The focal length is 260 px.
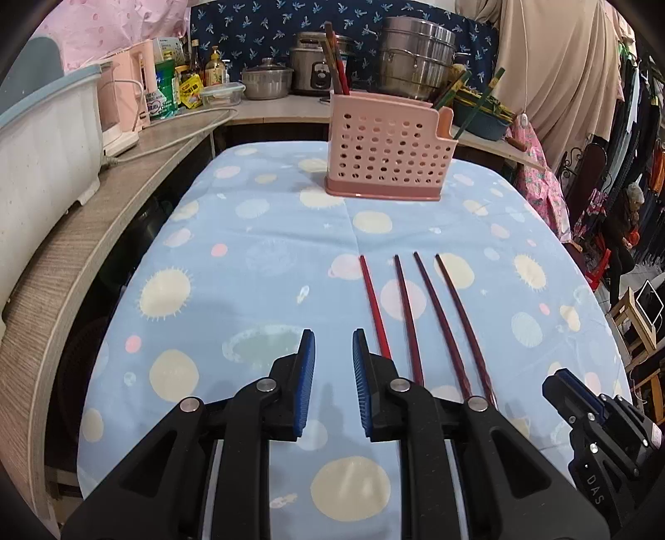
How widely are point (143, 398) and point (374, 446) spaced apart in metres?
0.187

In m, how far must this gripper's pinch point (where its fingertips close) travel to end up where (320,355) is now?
0.075

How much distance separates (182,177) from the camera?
1.640 ft

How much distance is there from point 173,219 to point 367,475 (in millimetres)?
367

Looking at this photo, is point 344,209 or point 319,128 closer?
point 344,209

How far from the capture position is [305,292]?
238 millimetres

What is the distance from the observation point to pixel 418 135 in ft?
0.970

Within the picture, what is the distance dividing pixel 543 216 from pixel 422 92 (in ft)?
2.326

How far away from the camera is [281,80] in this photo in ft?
2.232

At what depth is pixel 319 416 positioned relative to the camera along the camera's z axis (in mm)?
163

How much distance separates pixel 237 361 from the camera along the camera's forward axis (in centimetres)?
18.5

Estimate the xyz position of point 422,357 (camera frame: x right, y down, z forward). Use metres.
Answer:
(0.076, 0.076, 0.199)

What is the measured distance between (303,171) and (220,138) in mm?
417

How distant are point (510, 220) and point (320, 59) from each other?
0.781 m

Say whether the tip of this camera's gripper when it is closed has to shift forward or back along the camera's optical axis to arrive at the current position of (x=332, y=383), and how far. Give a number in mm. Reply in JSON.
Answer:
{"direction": "forward", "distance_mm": 51}

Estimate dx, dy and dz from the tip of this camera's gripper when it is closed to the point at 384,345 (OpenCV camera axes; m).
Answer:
(0.043, 0.029, 0.072)

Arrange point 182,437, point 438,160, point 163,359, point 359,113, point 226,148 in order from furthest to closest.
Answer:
point 226,148 > point 438,160 > point 359,113 > point 163,359 > point 182,437

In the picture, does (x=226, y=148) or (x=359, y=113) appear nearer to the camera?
(x=359, y=113)

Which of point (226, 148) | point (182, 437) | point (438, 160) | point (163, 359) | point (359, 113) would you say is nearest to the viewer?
point (182, 437)

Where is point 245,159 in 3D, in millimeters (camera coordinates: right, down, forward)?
(-166, -207, 432)

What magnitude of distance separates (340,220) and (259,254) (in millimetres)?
111

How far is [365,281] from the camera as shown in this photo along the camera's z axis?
250mm

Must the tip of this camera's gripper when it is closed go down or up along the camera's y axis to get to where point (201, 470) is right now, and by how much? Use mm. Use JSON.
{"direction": "down", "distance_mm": 21}

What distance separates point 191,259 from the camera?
253mm

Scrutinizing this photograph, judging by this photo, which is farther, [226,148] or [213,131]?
[226,148]

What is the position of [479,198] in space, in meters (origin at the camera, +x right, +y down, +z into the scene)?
(0.268, -0.129, 0.404)

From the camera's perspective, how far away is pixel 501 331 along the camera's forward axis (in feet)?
0.713
